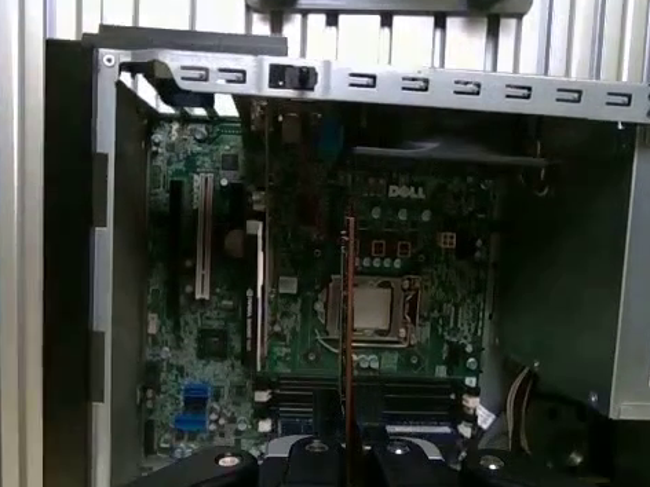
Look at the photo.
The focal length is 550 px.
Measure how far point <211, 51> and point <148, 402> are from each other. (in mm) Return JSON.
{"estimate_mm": 251}
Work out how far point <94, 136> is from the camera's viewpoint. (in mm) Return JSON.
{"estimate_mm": 224}
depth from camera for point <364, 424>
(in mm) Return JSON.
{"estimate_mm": 144}
